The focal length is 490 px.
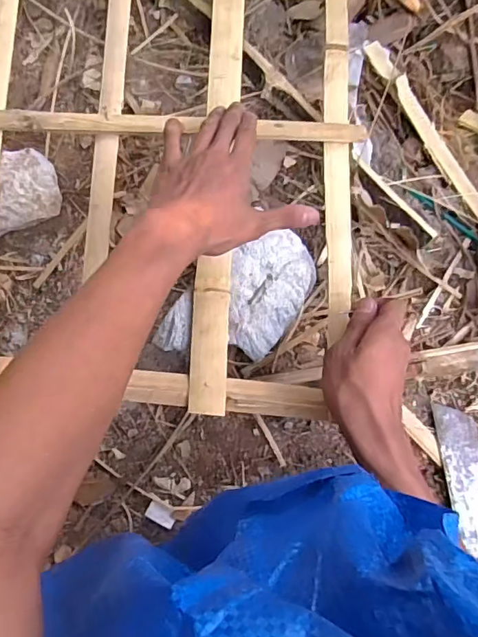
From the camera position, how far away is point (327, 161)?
1.734 ft

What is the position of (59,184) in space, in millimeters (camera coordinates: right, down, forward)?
(-207, -152, 554)

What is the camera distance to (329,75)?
0.546 metres

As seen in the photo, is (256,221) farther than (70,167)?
No

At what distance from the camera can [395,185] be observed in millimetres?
602

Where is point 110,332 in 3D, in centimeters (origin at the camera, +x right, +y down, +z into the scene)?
(-8.0, 0.9, 29.6)

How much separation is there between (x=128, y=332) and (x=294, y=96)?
395mm

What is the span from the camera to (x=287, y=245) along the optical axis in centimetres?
51.6

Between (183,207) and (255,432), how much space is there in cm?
26.2

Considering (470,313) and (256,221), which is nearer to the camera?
(256,221)

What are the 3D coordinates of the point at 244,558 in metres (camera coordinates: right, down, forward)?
(0.002, 0.128, 0.256)

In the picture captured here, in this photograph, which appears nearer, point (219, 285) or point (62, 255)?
point (219, 285)

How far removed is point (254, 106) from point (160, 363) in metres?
0.324

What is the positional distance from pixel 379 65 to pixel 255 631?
2.069 ft

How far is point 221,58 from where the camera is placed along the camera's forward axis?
548mm

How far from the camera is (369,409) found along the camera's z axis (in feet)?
1.310

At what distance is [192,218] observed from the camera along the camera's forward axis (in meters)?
0.391

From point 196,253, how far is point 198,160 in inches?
3.76

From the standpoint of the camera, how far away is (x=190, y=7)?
60.5cm

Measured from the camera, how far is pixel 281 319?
1.638 ft

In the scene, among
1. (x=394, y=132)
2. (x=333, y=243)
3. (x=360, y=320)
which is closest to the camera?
(x=360, y=320)

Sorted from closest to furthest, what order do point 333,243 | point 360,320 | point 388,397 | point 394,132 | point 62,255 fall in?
1. point 388,397
2. point 360,320
3. point 333,243
4. point 62,255
5. point 394,132

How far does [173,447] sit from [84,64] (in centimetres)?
45.9
